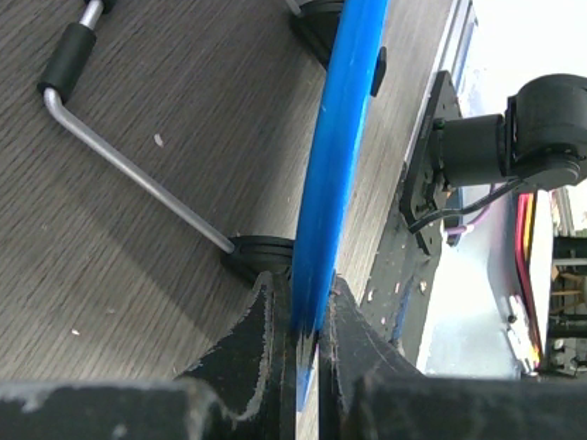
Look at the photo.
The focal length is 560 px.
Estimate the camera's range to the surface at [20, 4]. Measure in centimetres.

18.1 cm.

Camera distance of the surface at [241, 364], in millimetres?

86 mm.

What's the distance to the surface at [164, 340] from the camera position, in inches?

8.8 in.

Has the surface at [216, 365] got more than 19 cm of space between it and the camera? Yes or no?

No.

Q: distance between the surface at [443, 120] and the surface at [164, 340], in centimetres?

36.8 cm.

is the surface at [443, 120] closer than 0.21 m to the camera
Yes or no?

No.

